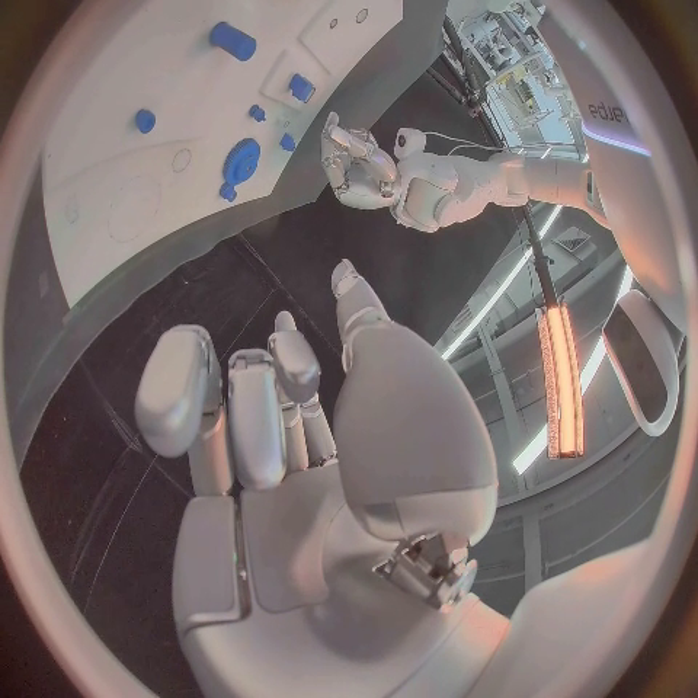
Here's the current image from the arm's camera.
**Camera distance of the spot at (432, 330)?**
127 cm

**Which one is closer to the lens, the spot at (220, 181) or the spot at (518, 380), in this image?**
the spot at (220, 181)

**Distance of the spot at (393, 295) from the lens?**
113 cm

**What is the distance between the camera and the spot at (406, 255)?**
104 cm

